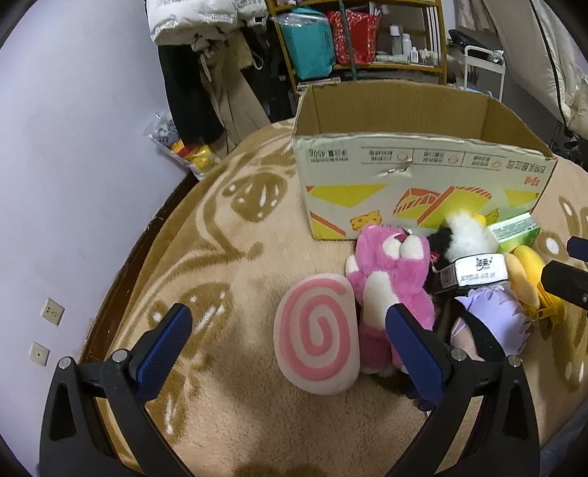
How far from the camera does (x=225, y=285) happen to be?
23.7cm

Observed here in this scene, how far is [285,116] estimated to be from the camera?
1008 mm

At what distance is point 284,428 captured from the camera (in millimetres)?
133

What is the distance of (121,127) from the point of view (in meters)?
0.69

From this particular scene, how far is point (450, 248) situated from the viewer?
6.06 inches

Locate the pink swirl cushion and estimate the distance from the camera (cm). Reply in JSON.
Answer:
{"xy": [317, 337], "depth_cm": 12.7}

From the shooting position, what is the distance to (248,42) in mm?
743

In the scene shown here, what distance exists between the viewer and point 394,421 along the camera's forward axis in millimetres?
119

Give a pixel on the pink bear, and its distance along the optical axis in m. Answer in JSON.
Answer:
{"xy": [390, 279], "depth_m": 0.150}

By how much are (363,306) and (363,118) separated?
0.22m

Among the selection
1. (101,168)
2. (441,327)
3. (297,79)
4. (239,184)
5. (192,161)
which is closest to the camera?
(441,327)

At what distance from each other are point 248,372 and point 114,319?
96.6 cm

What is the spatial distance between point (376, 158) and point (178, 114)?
91.9 cm

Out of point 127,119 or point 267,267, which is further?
point 127,119

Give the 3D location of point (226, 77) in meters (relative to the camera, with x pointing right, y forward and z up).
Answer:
(-0.276, 0.757, 0.666)

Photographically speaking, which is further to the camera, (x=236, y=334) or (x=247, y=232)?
(x=247, y=232)

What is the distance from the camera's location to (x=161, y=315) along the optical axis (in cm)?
22.4

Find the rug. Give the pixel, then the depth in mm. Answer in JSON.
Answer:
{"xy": [225, 257], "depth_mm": 262}

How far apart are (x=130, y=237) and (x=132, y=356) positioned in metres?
1.05

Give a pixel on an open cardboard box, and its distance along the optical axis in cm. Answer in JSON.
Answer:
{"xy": [412, 171], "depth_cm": 14.3}

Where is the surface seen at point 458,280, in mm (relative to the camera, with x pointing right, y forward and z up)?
(107, 121, -27)
